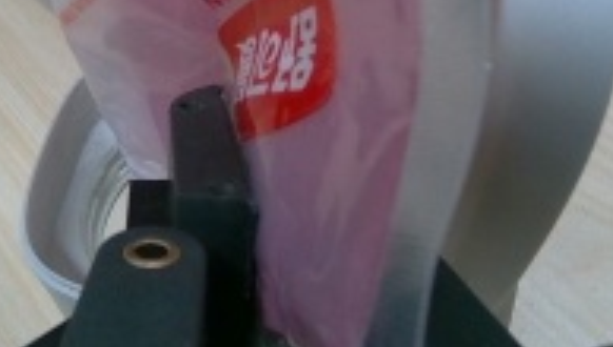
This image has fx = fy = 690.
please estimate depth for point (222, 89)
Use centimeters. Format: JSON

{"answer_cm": 11.9}

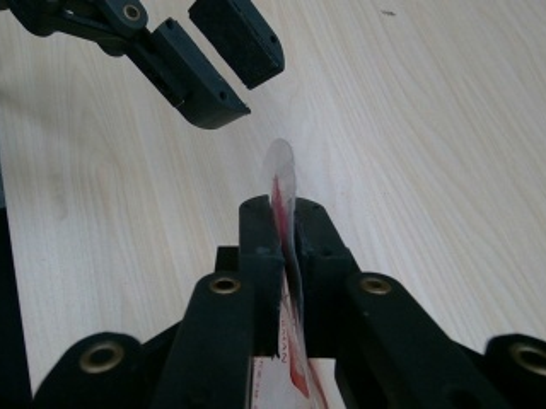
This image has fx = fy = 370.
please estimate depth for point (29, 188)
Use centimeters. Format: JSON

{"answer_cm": 26.6}

